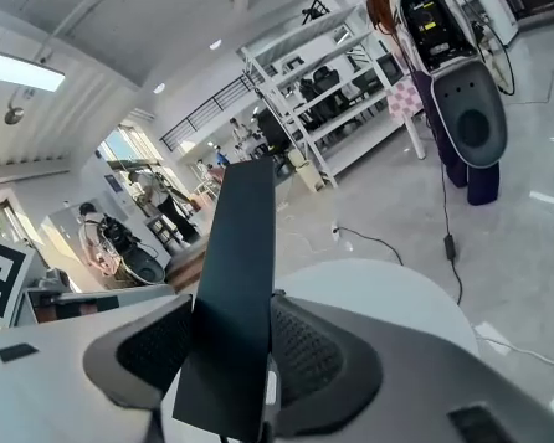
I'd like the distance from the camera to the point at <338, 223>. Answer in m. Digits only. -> 1.714
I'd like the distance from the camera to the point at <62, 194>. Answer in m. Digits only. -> 1.622
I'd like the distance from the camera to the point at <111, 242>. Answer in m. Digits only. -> 1.295
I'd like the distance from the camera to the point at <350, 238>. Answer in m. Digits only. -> 1.480
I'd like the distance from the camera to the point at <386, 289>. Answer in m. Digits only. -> 0.315
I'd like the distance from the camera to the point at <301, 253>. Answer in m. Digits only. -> 1.668
